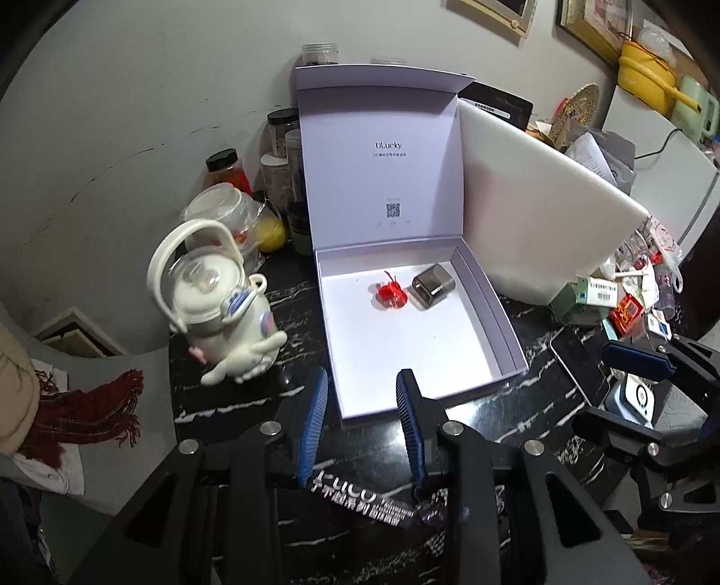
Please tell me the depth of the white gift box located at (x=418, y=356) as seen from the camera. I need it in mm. ~344mm
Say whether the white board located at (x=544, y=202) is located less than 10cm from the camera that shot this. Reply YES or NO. NO
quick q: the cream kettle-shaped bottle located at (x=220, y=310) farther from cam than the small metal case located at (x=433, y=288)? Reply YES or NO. NO
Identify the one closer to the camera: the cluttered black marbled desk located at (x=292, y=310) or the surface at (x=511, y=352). The surface at (x=511, y=352)
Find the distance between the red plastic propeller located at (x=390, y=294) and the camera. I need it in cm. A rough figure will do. ~37cm
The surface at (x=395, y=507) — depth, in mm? ~227mm
